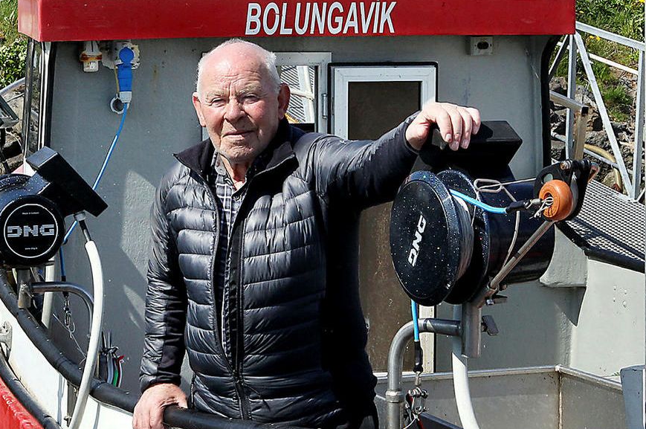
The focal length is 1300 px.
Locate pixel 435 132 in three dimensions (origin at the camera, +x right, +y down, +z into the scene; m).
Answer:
(0.26, -0.19, 2.99)

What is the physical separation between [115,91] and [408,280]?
2636 millimetres

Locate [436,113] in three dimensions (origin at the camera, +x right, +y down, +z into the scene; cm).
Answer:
(25, -23, 294)

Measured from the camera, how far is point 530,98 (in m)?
5.69

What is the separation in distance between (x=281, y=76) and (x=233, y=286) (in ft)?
6.92

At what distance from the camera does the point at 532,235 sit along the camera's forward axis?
284 centimetres

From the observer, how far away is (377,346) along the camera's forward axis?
18.5ft

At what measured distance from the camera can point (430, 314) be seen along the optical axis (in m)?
5.66

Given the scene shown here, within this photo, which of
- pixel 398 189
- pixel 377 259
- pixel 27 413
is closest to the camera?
pixel 398 189

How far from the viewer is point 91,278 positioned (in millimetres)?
5644

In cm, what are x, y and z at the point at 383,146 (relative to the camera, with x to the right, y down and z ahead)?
(15, -17, 316)

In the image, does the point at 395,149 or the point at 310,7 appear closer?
the point at 395,149

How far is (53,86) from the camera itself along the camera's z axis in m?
5.21

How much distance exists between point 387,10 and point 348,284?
6.11 ft

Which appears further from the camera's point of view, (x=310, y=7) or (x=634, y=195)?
(x=634, y=195)

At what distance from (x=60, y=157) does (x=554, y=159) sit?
3841 mm

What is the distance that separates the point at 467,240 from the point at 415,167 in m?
0.60

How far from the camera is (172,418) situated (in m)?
3.53

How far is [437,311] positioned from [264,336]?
2.41 metres

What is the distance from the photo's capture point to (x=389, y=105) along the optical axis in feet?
17.9

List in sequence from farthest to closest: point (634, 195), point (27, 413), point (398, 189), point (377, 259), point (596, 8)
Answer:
1. point (596, 8)
2. point (634, 195)
3. point (377, 259)
4. point (27, 413)
5. point (398, 189)

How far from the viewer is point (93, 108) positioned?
5260 millimetres

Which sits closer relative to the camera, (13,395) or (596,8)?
(13,395)
